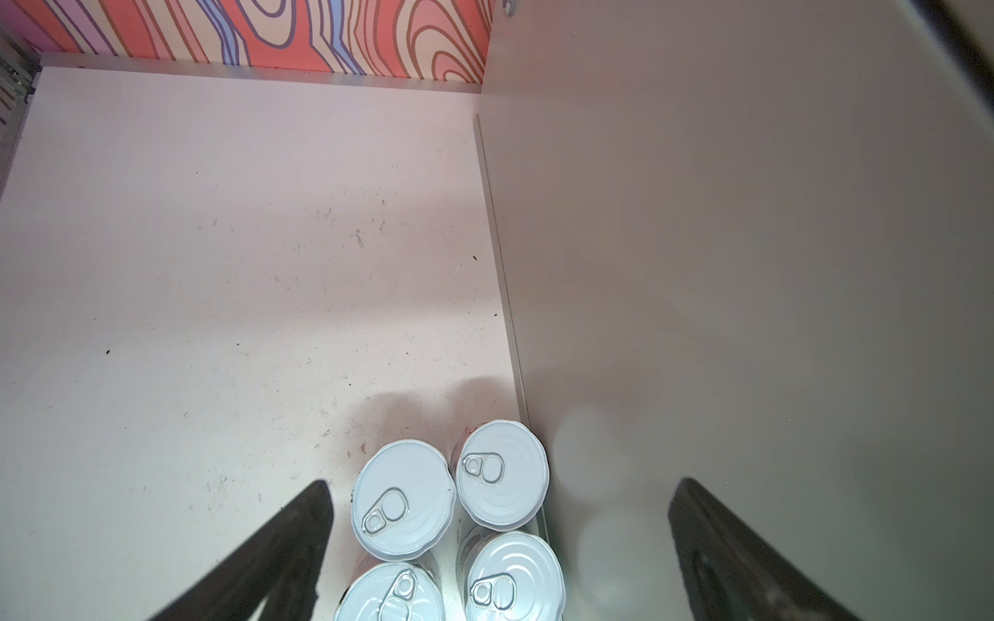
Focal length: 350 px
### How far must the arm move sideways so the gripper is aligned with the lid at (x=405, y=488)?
Roughly 68 millimetres left for the lid at (x=405, y=488).

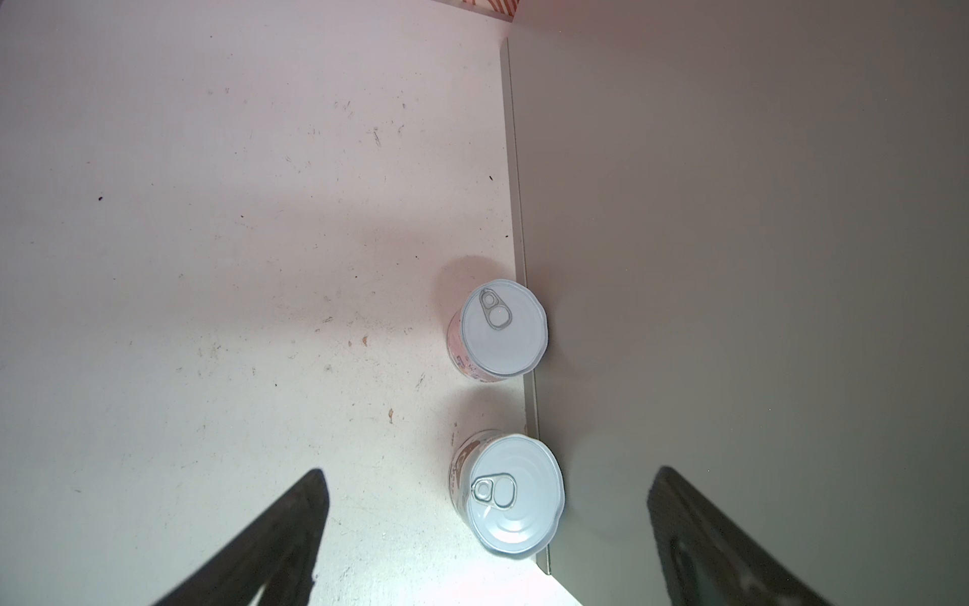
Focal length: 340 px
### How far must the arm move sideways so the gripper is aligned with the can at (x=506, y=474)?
Roughly 15 millimetres right for the can at (x=506, y=474).

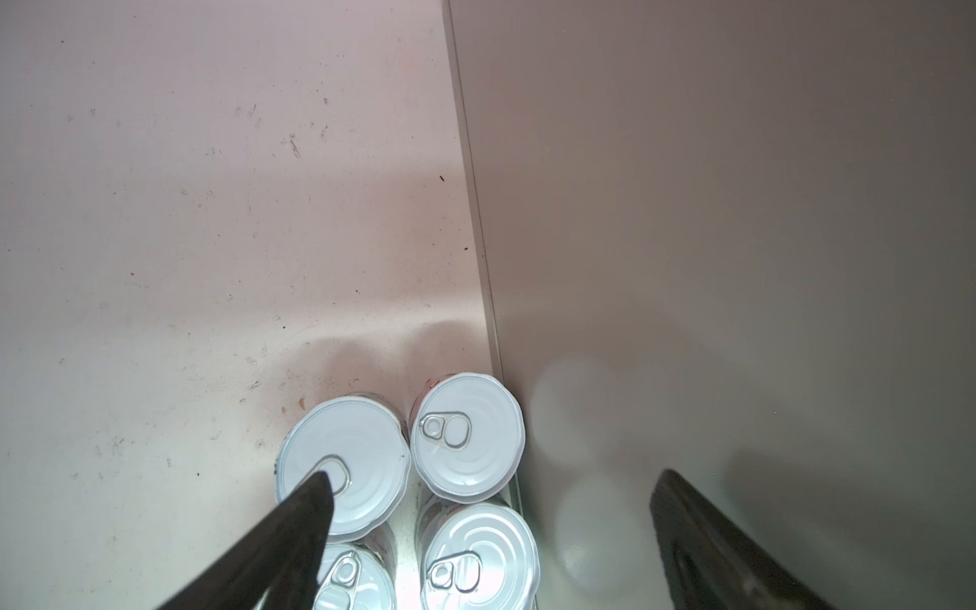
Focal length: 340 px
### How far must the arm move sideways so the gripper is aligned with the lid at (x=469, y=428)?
Roughly 12 millimetres left for the lid at (x=469, y=428).

